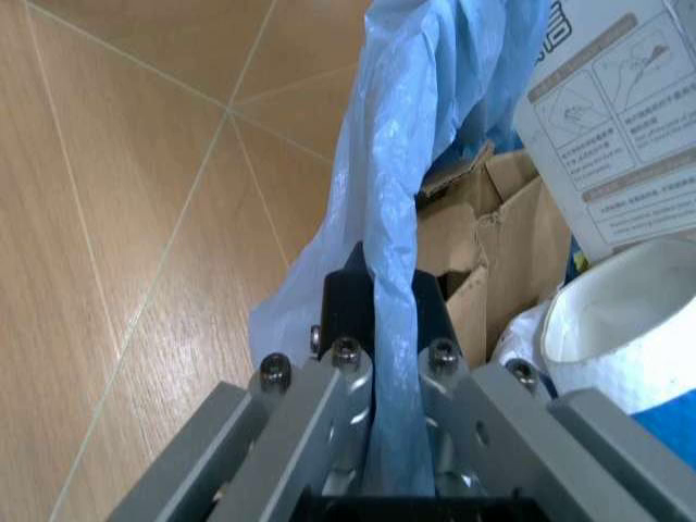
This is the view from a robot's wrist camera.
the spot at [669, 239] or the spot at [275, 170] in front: spot at [669, 239]
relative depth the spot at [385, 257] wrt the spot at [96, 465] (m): -0.167
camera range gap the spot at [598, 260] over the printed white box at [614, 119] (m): 0.022
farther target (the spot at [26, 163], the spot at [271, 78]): spot at [271, 78]
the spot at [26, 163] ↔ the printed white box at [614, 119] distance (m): 0.406
